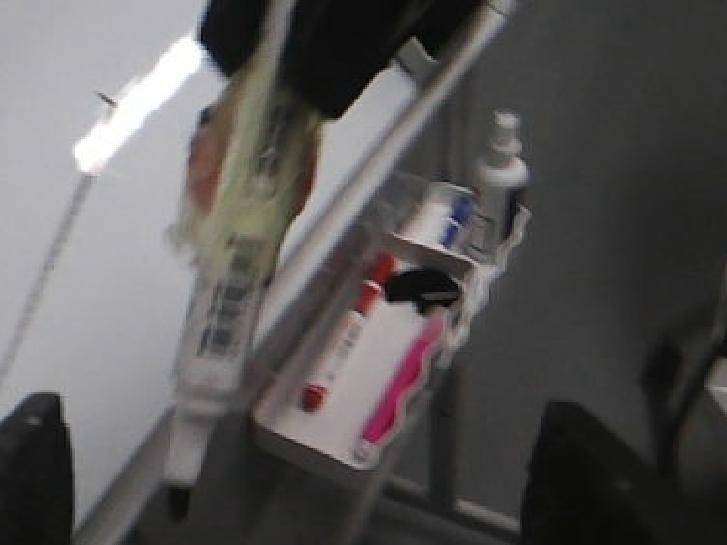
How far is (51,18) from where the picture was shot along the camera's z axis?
1.424 ft

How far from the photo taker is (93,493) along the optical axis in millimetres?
392

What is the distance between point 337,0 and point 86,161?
28.6cm

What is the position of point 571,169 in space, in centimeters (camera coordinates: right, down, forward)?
(36.8, -18.5, 171.1)

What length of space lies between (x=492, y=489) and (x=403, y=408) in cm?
76.8

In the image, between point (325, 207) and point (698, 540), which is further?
point (325, 207)

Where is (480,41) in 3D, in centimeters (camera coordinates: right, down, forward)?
(8.3, -16.4, 67.4)

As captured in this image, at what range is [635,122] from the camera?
5.792 ft

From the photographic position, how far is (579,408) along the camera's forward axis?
115mm

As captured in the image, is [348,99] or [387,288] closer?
[348,99]

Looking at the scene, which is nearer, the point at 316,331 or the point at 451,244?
the point at 316,331

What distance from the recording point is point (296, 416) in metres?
0.609

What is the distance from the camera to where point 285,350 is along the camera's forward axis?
0.632 meters

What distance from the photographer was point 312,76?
174 millimetres

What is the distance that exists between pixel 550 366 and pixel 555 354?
23 mm

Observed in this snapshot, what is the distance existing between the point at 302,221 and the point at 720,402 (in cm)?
25.0

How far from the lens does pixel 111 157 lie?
438 mm

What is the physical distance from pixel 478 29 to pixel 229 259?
0.536 m

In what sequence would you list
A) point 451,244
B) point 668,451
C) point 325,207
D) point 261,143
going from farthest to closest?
1. point 451,244
2. point 668,451
3. point 325,207
4. point 261,143

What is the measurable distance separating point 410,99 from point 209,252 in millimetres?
447

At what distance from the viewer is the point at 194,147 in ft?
0.630

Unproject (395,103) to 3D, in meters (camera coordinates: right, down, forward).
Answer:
(0.020, -0.106, 0.595)

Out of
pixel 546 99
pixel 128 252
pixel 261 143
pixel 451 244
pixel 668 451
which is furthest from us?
pixel 546 99
